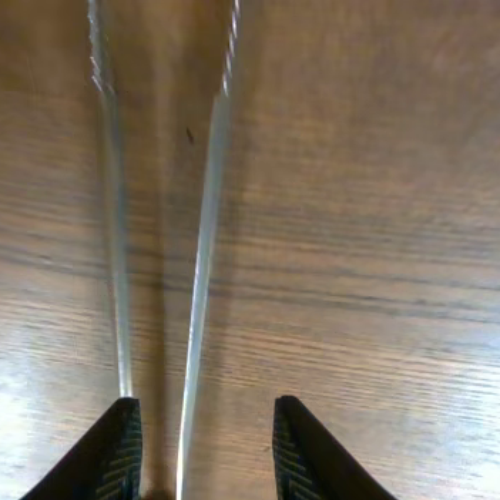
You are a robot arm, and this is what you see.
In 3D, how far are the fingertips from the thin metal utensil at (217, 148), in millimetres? It's 84 millimetres.
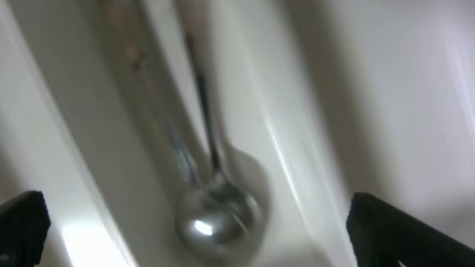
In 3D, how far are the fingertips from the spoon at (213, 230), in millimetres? It's 104 millimetres.
